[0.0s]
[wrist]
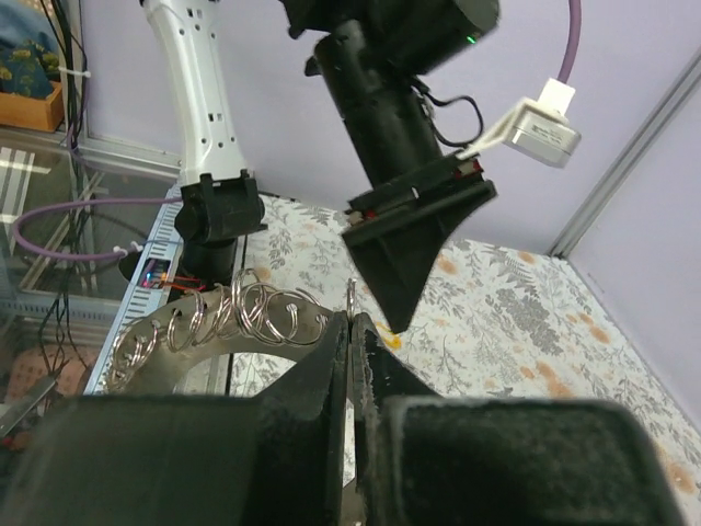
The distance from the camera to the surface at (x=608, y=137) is 85 cm.
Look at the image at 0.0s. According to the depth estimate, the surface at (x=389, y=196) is 27 cm from the camera.
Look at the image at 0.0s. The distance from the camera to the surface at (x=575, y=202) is 95 cm.
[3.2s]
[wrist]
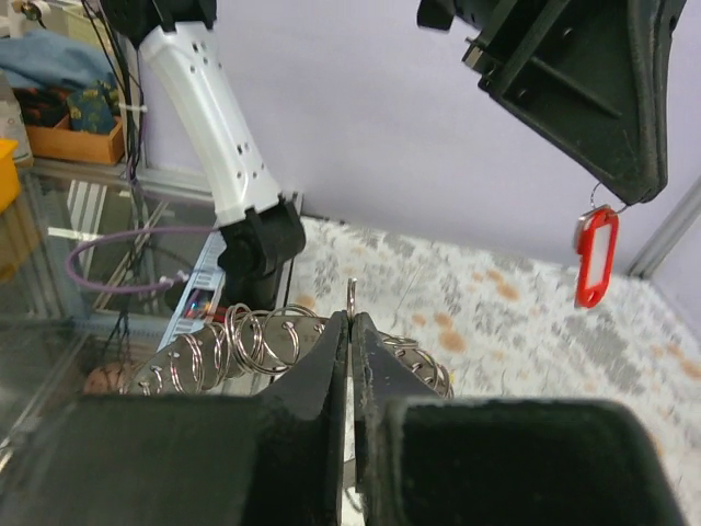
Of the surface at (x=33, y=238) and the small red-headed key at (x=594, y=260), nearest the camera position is the small red-headed key at (x=594, y=260).
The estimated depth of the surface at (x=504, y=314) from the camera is 67 cm.
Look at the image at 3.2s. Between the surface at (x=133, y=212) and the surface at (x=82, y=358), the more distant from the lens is the surface at (x=133, y=212).
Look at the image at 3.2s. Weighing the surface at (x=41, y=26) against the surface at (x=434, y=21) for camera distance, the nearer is the surface at (x=434, y=21).
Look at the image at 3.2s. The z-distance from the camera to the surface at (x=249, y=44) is 65 cm.
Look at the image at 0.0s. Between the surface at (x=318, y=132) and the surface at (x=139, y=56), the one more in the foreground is the surface at (x=139, y=56).
